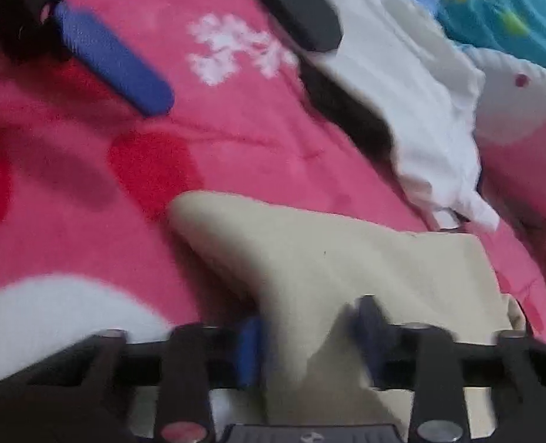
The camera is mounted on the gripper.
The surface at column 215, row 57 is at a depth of 0.26 meters.
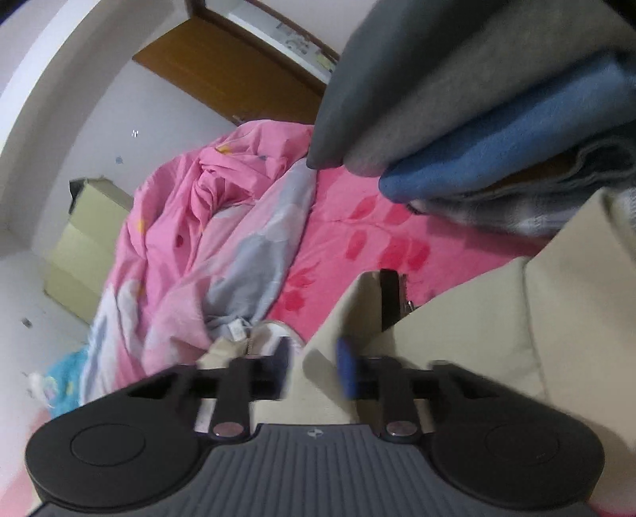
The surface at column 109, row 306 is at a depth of 0.61 meters.
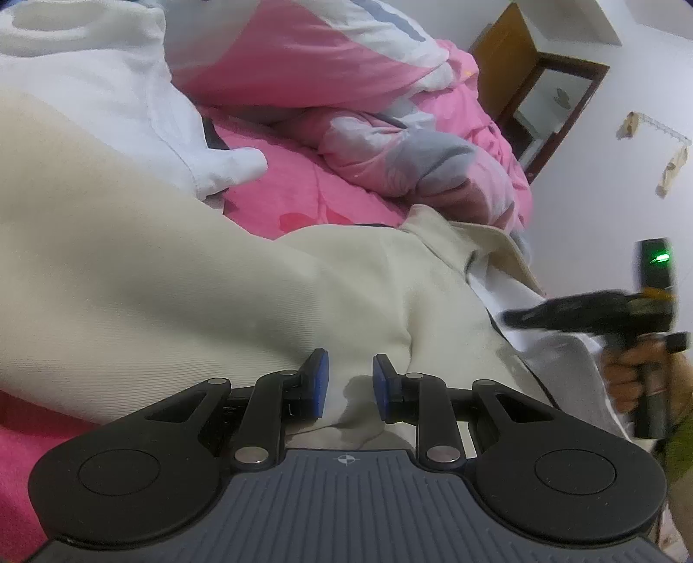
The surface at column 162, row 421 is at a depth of 0.06 meters.
